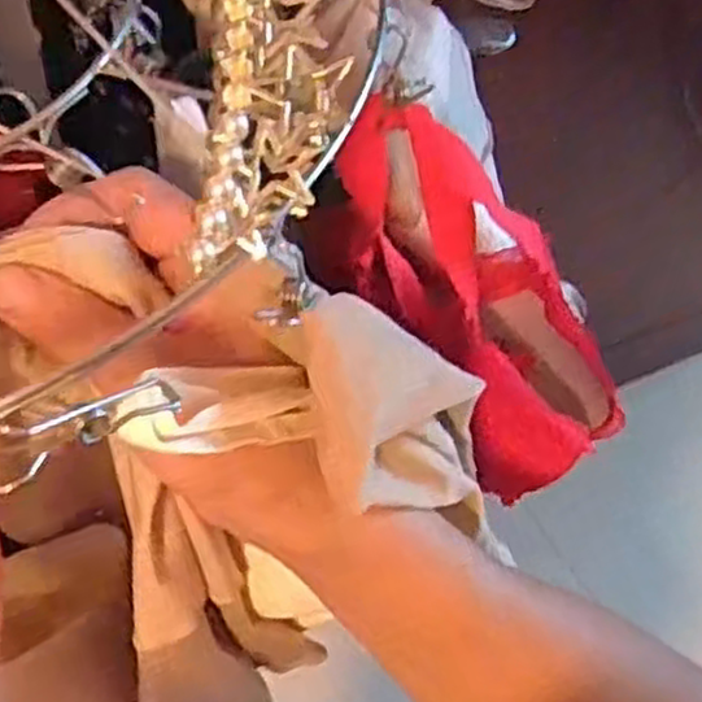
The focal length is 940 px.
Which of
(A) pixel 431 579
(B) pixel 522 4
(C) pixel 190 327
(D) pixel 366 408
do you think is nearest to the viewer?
(D) pixel 366 408

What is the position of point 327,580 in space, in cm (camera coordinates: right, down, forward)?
(-0.7, 8.0, 33.8)

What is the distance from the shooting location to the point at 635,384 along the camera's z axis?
5.302ft

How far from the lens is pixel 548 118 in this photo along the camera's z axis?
4.753 ft

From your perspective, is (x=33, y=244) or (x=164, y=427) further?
(x=33, y=244)

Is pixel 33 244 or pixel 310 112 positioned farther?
pixel 33 244

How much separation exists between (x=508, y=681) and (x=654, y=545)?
1415 mm

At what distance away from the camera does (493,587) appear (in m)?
0.350

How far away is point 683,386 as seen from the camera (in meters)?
1.560

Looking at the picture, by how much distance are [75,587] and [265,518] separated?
0.154 metres

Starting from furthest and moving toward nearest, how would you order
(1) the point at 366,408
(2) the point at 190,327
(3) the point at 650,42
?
(3) the point at 650,42 > (2) the point at 190,327 > (1) the point at 366,408

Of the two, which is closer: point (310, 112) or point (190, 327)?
point (310, 112)

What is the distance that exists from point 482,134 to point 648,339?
116.0 cm

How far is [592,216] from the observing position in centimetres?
145.6

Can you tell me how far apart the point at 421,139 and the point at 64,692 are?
281 millimetres

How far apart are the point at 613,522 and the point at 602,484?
0.074m

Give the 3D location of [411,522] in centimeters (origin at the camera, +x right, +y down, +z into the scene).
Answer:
(2.2, 5.9, 33.1)

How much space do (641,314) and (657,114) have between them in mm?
348

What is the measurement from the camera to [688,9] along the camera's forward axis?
1149 millimetres

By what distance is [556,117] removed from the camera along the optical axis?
1441 mm

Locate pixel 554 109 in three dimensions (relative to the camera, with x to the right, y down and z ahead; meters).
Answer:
(0.322, -0.381, 1.442)

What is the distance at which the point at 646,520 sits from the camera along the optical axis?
5.424 ft

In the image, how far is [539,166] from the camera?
1492 mm
